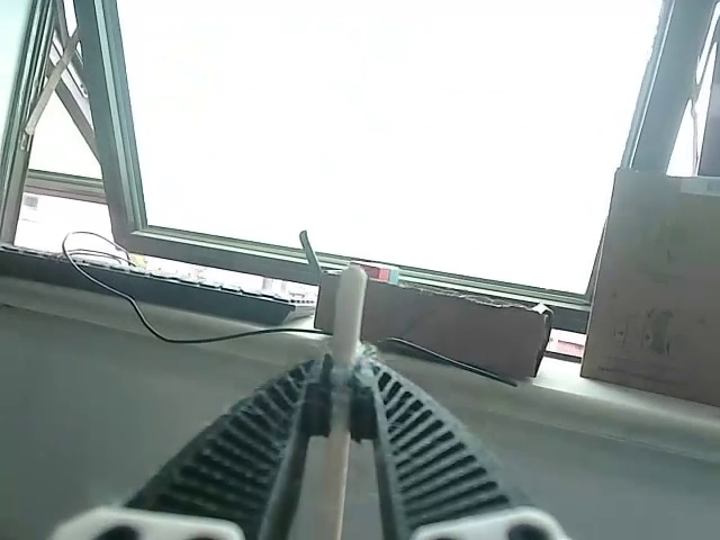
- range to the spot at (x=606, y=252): 0.42 m
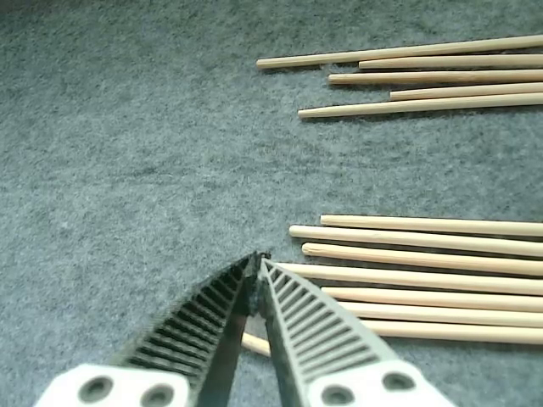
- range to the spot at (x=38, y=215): 0.23 m
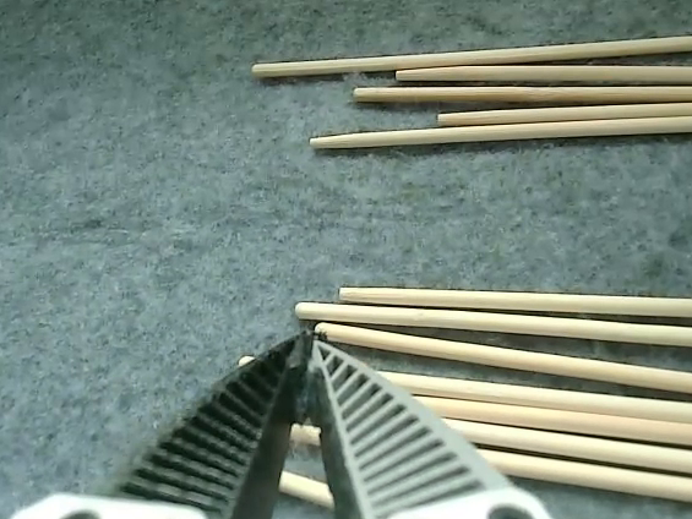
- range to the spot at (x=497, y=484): 0.08 m
